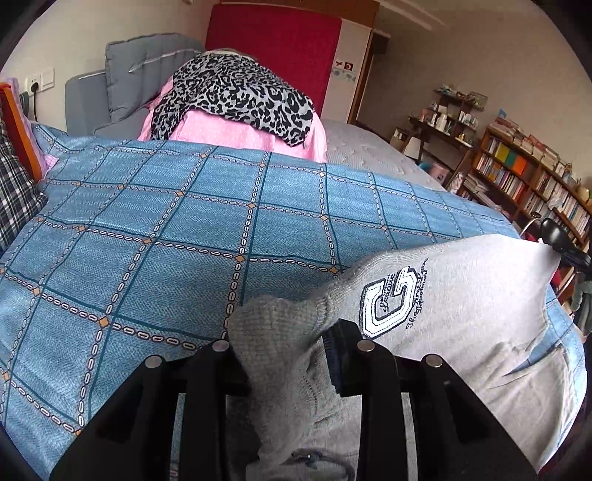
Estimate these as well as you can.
What's the camera depth reading for the blue blanket at (184, 241)?
Answer: 11 inches
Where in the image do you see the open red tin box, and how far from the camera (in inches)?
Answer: not visible
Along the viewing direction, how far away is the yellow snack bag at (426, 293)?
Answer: yellow snack bag not found
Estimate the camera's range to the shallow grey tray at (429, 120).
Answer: not in this picture
which is deeper the spot at pixel (318, 336) or the spot at pixel (316, 93)
Answer: the spot at pixel (316, 93)
Distance of the spot at pixel (168, 116) from the lens?
Answer: 30 inches
